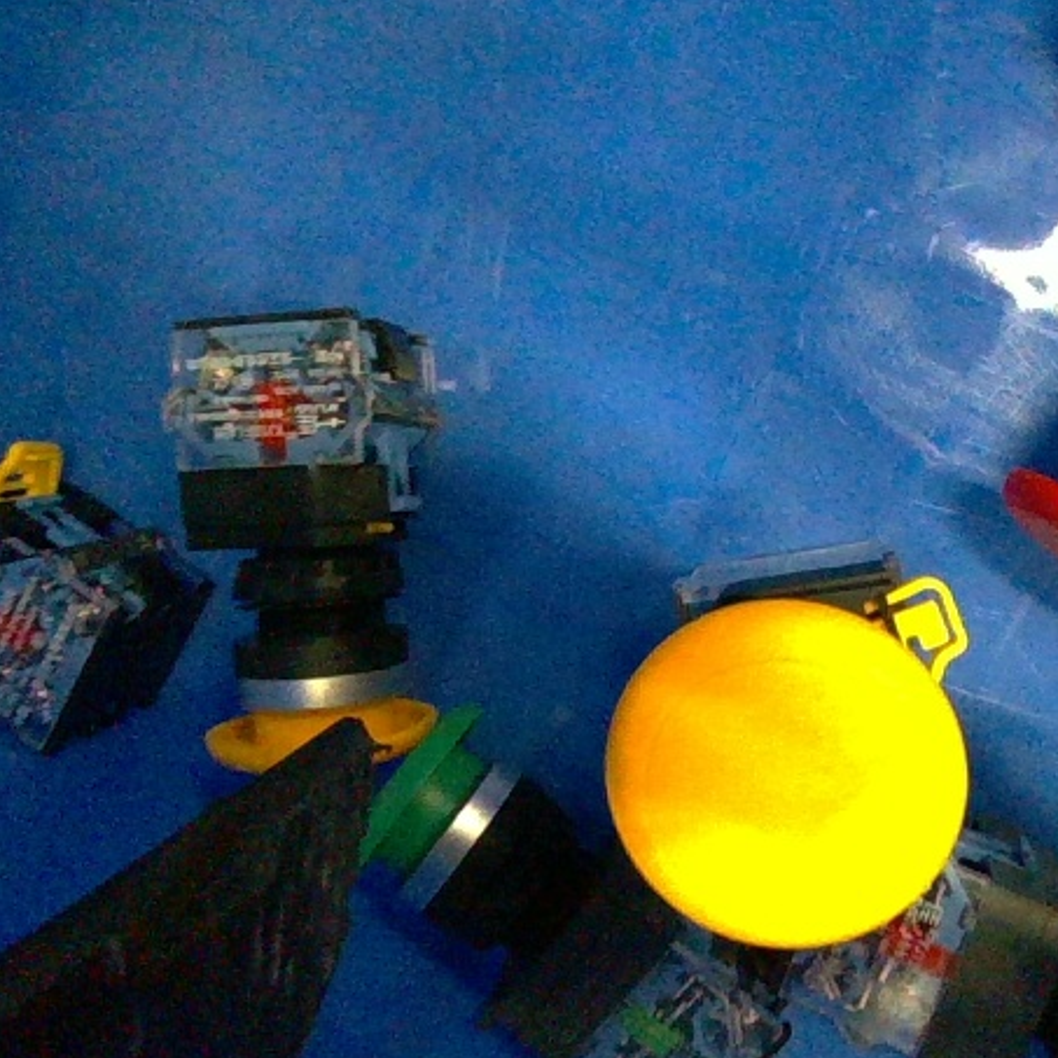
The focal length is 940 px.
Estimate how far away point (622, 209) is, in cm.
16.8
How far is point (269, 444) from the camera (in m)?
0.150
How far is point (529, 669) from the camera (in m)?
0.175
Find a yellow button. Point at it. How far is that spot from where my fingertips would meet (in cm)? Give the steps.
Where the fingertips would meet: at (750, 758), depth ≈ 10.2 cm
Yellow button: at (788, 753), depth ≈ 9.6 cm
Forward = object depth - fingertip depth = 9.6 - 10.2 = -0.6 cm
Right of the fingertips ≈ 0.3 cm
Down from the fingertips ≈ -0.2 cm
Total distance = √(forward² + right² + down²) = √((-0.6)² + 0.3² + (-0.2)²) = 0.7 cm
